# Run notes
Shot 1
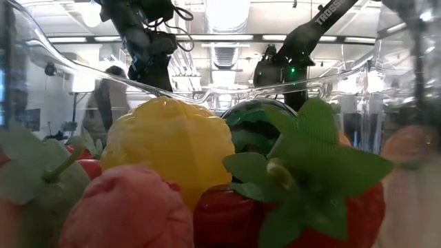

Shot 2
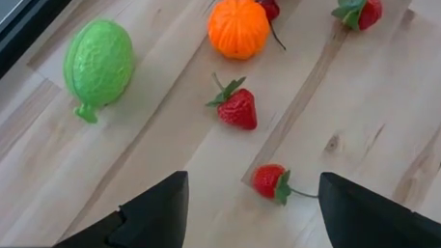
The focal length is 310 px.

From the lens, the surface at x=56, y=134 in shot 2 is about 26.9 cm away.
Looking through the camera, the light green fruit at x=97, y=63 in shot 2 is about 23.9 cm away.
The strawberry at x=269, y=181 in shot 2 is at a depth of 23.7 cm.
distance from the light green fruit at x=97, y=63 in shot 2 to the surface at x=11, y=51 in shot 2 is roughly 10.3 cm
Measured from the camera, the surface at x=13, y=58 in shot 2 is 28.5 cm away.
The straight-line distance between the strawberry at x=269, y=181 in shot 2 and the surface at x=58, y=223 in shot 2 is 17.2 cm.
